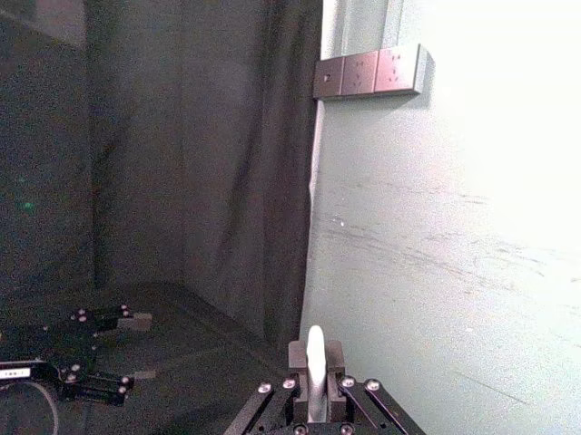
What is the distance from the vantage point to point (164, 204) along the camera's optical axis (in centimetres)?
81.0

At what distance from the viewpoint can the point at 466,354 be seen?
67.4 cm

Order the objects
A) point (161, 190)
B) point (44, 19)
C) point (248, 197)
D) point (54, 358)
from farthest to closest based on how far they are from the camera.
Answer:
point (248, 197)
point (161, 190)
point (44, 19)
point (54, 358)

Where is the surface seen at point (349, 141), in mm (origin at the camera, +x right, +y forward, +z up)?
(141, 839, 180)

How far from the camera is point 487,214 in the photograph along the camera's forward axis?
25.10 inches

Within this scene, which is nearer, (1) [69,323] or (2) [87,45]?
(1) [69,323]

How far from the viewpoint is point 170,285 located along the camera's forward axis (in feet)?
2.73

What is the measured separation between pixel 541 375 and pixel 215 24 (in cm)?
91.4

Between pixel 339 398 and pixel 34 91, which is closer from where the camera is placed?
pixel 339 398

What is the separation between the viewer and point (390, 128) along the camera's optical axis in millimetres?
762

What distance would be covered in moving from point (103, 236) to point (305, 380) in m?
0.75

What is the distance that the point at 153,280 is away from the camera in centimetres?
84.6

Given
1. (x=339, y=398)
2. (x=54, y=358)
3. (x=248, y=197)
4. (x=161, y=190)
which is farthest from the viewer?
(x=248, y=197)

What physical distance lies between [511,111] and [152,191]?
71.7 cm

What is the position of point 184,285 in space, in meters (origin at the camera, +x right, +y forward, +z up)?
(-0.260, 0.883, -0.166)

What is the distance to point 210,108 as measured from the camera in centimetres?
80.8

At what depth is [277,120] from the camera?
0.86m

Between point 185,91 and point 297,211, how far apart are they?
37.7cm

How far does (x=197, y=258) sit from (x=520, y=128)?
722mm

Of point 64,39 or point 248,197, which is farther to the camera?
point 248,197

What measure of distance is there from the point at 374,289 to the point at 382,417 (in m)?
0.73

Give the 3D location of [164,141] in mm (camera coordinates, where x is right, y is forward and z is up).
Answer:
(-273, 776, 167)

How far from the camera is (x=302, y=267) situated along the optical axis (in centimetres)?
92.2
